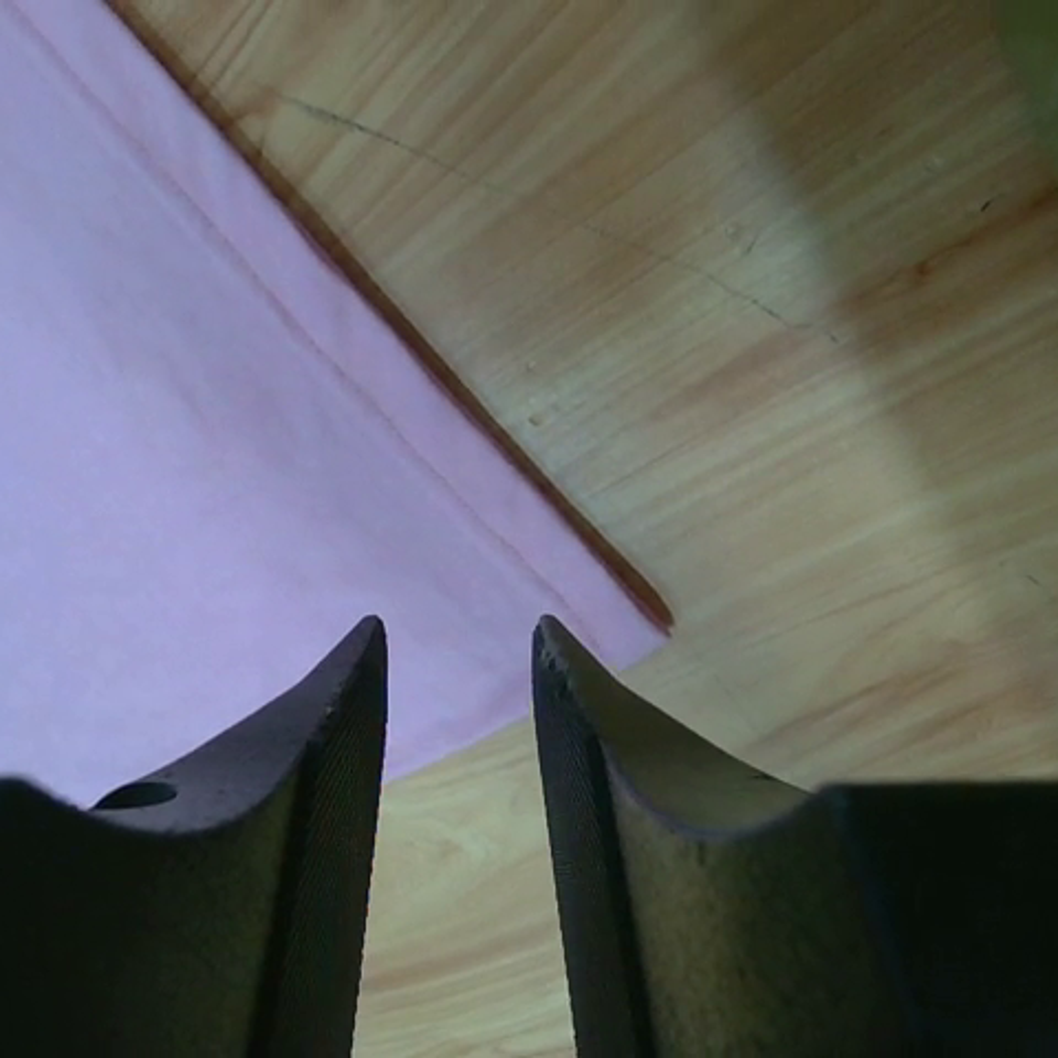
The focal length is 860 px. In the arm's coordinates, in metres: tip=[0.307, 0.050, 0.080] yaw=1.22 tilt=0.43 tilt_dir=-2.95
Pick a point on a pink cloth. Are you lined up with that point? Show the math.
Pink cloth: at (106, 457)
Going straight down, the gripper lands at: (528, 476)
Gap right in the picture ~ -0.116 m
Gap up in the picture ~ -0.006 m (as if seen from straight overhead; perspective puts the point's pixel above the landing spot)
Picture right, in the arm's axes = (cos(yaw), sin(yaw)) = (cos(1.22), sin(1.22)) = (0.344, 0.939)
Picture up, in the arm's axes = (-sin(yaw), cos(yaw)) = (-0.939, 0.344)
Move = gap right * picture right + gap up * picture up = -0.116 * (0.344, 0.939) + (-0.006) * (-0.939, 0.344) = (-0.034, -0.111) m
New position = tip + move = (0.307, 0.050) + (-0.034, -0.111) = (0.273, -0.061) m
Distance to move = sqrt((-0.034)**2 + (-0.111)**2) = 0.116 m
Lined up (within 0.02 m)? 0.116 >= 0.02, so no
